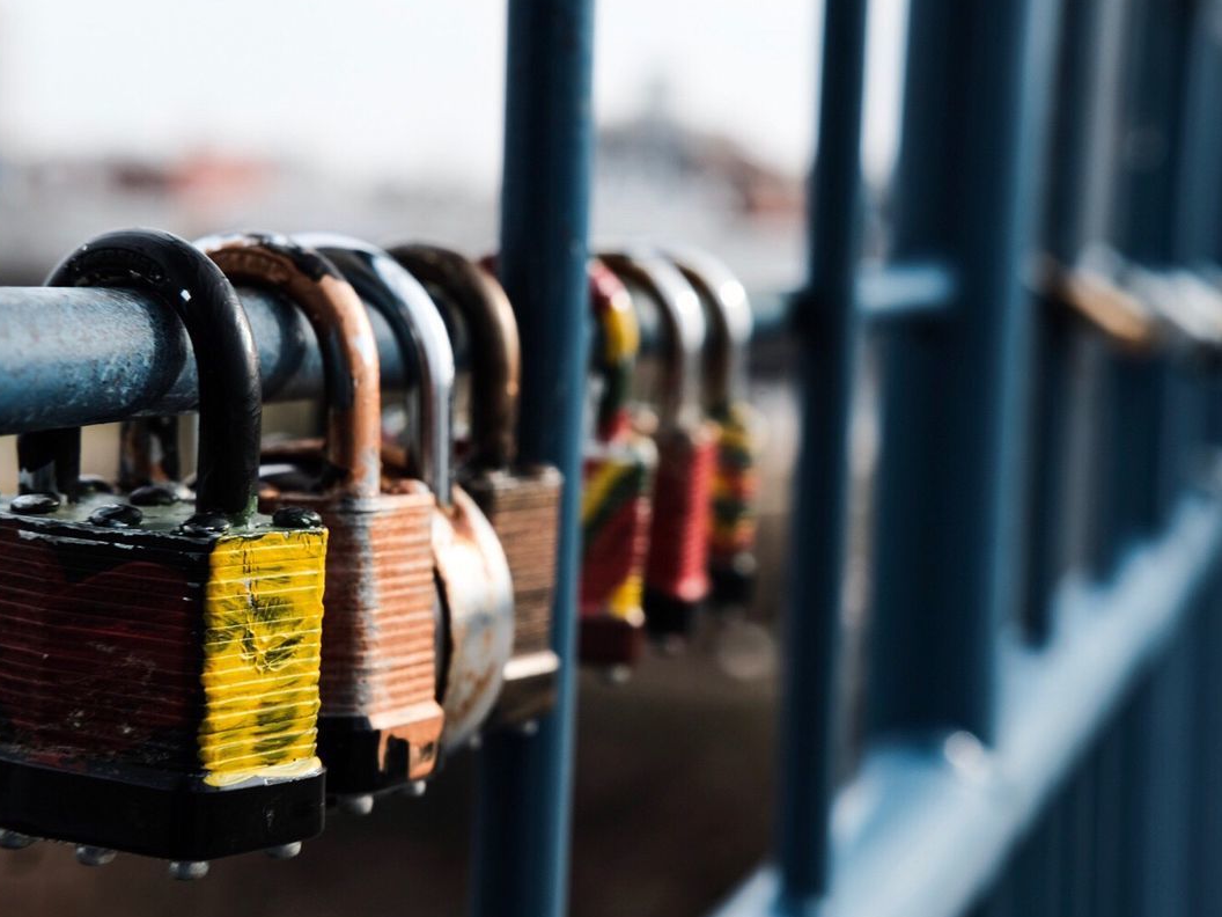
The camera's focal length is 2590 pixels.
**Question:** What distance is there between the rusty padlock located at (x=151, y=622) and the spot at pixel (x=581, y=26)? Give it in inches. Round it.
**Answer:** 6

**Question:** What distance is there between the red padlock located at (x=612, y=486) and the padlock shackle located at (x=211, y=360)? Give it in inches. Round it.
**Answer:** 6

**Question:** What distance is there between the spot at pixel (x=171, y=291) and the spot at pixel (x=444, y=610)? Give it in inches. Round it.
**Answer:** 3

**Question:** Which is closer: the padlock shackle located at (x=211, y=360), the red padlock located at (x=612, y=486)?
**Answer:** padlock shackle

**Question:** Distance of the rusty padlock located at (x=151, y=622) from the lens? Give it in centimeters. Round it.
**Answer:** 31

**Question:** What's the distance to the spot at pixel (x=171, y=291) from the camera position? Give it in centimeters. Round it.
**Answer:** 31

